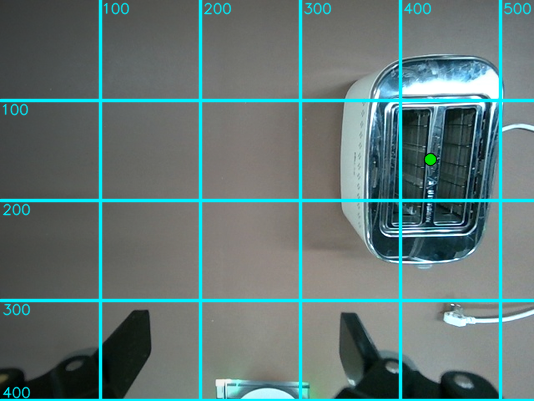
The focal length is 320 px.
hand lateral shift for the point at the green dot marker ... right by 8.1 in
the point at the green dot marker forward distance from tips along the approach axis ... 9.0 in
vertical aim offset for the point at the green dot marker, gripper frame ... up by 3.3 in
